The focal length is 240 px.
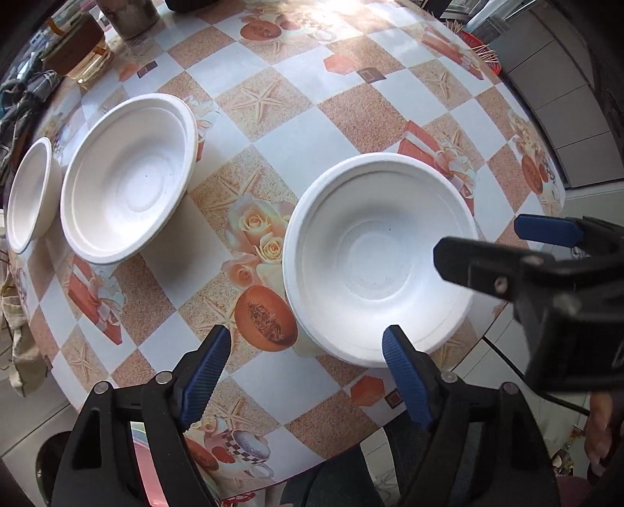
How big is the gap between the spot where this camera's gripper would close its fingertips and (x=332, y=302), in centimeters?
3.1

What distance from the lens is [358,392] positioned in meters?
0.173

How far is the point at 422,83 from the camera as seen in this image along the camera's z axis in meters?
0.173

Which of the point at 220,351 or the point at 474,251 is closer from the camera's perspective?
the point at 474,251

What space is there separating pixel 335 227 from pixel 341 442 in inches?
7.34

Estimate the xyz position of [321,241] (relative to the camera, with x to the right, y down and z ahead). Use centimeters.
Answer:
(1.0, -1.6, 15.8)

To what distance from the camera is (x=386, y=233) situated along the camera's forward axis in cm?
17.0

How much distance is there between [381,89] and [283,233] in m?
0.165

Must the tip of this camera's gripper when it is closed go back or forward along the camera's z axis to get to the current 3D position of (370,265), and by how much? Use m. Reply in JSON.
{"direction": "forward", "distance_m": 0.041}

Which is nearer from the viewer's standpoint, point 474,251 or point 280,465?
point 474,251

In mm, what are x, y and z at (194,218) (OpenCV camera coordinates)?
(-84, -36, 163)

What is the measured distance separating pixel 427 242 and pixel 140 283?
227 mm

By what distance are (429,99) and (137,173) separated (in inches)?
11.09

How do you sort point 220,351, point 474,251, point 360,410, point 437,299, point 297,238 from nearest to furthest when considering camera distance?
point 474,251 < point 220,351 < point 297,238 < point 437,299 < point 360,410

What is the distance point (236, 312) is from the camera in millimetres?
167

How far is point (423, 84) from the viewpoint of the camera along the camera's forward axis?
173mm

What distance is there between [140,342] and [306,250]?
163mm

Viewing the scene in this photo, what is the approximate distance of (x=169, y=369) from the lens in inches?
6.48

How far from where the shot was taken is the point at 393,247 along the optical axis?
172mm

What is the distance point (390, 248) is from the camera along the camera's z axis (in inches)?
6.76

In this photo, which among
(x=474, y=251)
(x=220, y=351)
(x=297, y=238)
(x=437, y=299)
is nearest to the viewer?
(x=474, y=251)

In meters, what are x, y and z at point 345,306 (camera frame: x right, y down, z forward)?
(0.027, 0.028, 0.162)

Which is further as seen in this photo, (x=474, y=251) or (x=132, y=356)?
(x=132, y=356)

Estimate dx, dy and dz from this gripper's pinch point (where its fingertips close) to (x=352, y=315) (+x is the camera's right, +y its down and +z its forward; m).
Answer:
(0.032, -0.001, 0.031)

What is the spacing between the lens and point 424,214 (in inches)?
6.05

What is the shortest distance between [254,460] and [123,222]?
0.798ft

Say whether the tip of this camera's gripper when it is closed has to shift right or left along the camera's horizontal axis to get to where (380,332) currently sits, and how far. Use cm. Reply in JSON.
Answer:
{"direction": "right", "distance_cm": 5.1}
